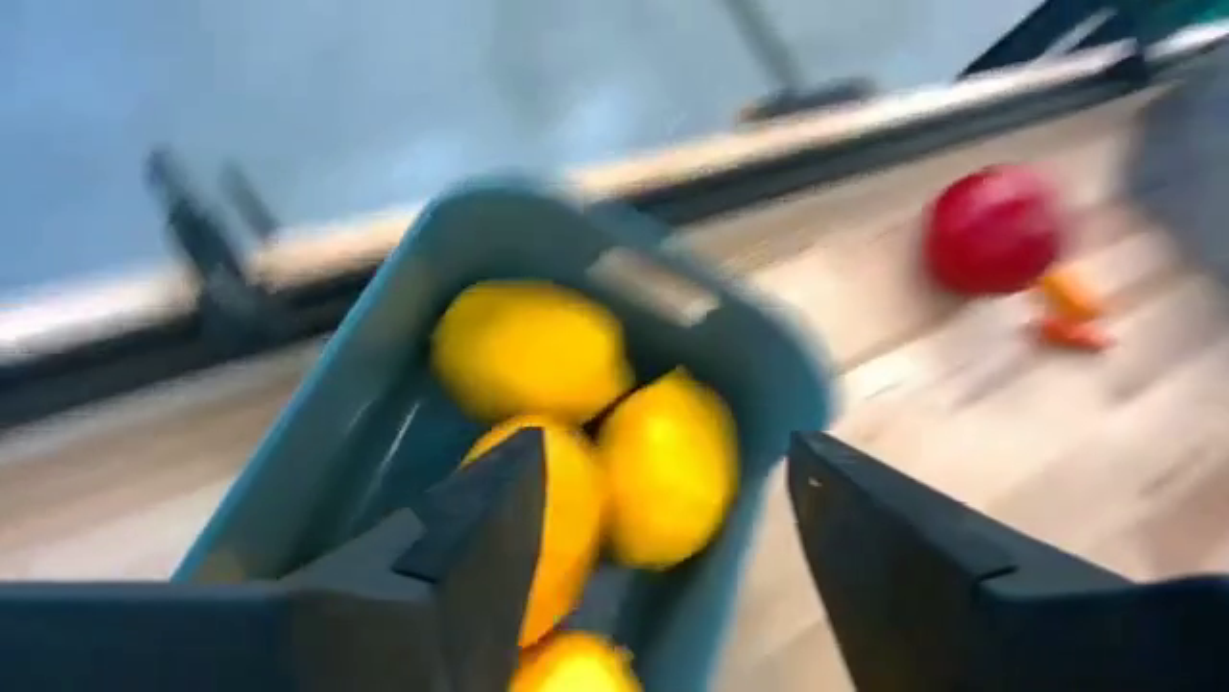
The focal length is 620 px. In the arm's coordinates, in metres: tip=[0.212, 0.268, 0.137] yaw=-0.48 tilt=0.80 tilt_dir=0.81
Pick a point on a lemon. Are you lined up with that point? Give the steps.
Lemon: at (527, 343)
Where the gripper would land if lowered vertically: (567, 529)
Error right in the picture ≈ -0.016 m
Error up in the picture ≈ 0.059 m
Picture right, in the arm's axes = (cos(yaw), sin(yaw)) = (cos(-0.48), sin(-0.48)) = (0.887, -0.462)
Picture up, in the arm's axes = (-sin(yaw), cos(yaw)) = (0.462, 0.887)
Move = error right × picture right + error up × picture up = -0.016 × (0.887, -0.462) + 0.059 × (0.462, 0.887) = (0.013, 0.060) m
New position = tip + move = (0.212, 0.268) + (0.013, 0.060) = (0.225, 0.328) m
Length of the move = √(0.013² + 0.060²) = 0.061 m
Lined up (within 0.02 m)? 0.061 ≥ 0.02, so no
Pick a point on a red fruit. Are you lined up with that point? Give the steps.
Red fruit: at (995, 220)
Where the gripper would land if lowered vertically: (567, 529)
Error right in the picture ≈ 0.212 m
Error up in the picture ≈ 0.156 m
Picture right, in the arm's axes = (cos(yaw), sin(yaw)) = (cos(-0.48), sin(-0.48)) = (0.887, -0.462)
Picture up, in the arm's axes = (-sin(yaw), cos(yaw)) = (0.462, 0.887)
Move = error right × picture right + error up × picture up = 0.212 × (0.887, -0.462) + 0.156 × (0.462, 0.887) = (0.260, 0.040) m
New position = tip + move = (0.212, 0.268) + (0.260, 0.040) = (0.472, 0.308) m
Length of the move = √(0.260² + 0.040²) = 0.263 m
Lined up (within 0.02 m)? 0.263 ≥ 0.02, so no
